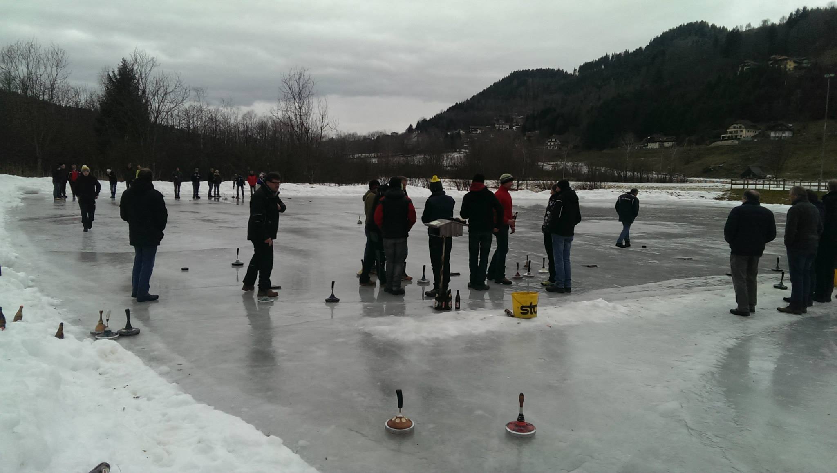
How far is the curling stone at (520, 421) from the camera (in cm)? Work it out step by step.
Edge pixels: (520, 392), (520, 436)
True size ≈ 35.0 cm
Size in the image = 436 - 392 = 44 px
Focal length ≈ 520 px
Distance from the camera = focal length * true size / size in the image = 520 * 35.0 / 44 = 413.6 cm
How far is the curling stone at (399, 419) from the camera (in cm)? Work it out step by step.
Edge pixels: (395, 389), (411, 430)
True size ≈ 35.0 cm
Size in the image = sqrt((411 - 395)^2 + (430 - 389)^2) = 44 px
Distance from the camera = focal length * true size / size in the image = 520 * 35.0 / 44 = 413.6 cm
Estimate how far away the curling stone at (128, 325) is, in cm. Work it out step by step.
Edge pixels: (128, 308), (128, 336)
True size ≈ 34.1 cm
Size in the image = 336 - 308 = 28 px
Distance from the camera = focal length * true size / size in the image = 520 * 34.1 / 28 = 633.3 cm
